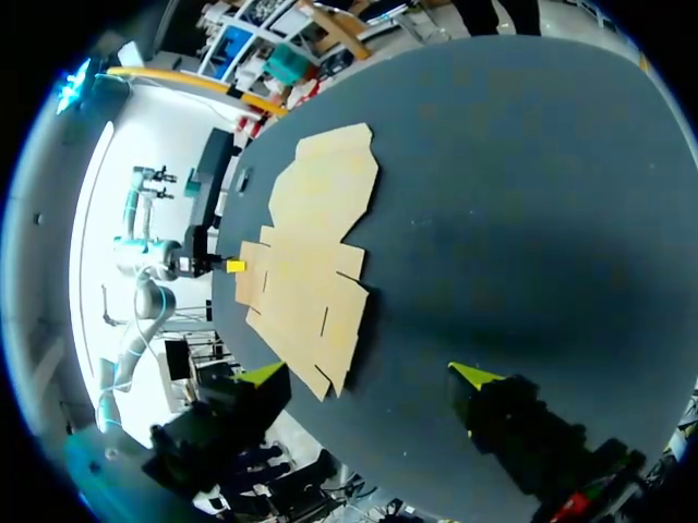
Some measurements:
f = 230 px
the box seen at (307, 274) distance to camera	33.5 centimetres
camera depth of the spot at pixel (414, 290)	22.4 centimetres
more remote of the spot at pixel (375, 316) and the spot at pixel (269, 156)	The spot at pixel (269, 156)
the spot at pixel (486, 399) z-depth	6.2 centimetres
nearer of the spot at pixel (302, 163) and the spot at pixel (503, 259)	The spot at pixel (503, 259)
